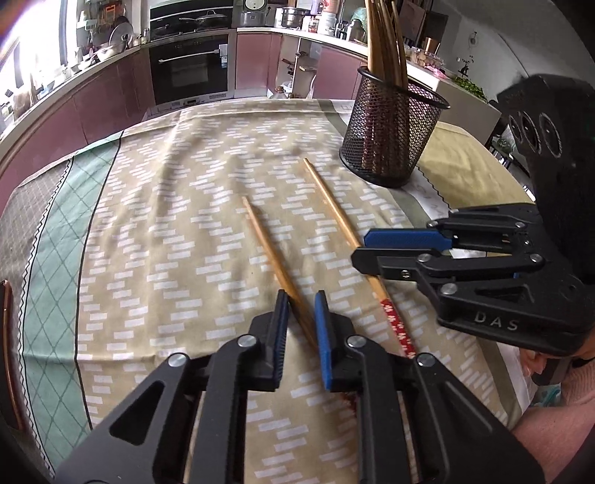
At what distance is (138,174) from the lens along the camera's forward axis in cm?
17.5

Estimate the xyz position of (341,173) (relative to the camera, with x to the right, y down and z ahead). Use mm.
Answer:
(39, -64, 210)

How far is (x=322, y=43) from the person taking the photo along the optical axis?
3.091 feet

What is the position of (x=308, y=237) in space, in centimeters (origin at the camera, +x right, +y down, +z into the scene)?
(0.6, -0.2, 16.0)

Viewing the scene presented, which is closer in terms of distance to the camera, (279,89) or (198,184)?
(198,184)

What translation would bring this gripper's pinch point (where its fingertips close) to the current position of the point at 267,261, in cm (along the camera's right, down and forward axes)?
(-2.0, -2.1, 1.4)

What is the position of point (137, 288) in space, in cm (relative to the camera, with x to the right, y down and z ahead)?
(-10.3, 3.1, 11.7)

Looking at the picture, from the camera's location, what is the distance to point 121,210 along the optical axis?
5.84 inches

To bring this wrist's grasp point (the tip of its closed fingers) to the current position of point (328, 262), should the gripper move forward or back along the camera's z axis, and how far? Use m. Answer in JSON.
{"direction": "forward", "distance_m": 0.020}

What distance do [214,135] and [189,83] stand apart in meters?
2.231

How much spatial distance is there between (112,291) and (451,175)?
380 mm

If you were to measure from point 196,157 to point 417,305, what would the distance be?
22.8 centimetres

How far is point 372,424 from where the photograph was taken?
4.2 centimetres

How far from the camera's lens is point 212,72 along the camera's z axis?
64.98 inches

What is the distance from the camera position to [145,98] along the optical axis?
1.493 meters

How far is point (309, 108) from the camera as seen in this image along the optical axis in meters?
0.282

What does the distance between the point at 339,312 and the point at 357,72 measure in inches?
42.53

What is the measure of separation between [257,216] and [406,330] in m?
0.130

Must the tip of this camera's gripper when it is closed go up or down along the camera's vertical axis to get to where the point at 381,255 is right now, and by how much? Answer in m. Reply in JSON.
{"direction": "up", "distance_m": 0.026}

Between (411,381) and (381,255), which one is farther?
(381,255)

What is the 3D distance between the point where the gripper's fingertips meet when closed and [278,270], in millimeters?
23

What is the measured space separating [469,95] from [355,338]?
94.9cm

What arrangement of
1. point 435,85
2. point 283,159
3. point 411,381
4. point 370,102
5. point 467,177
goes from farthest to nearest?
point 435,85 > point 467,177 > point 283,159 > point 370,102 > point 411,381

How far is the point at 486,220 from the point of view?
0.107 meters

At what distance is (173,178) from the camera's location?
0.176 m

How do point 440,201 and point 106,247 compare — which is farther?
point 440,201

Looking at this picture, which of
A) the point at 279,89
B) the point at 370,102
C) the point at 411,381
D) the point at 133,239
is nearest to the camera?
the point at 411,381
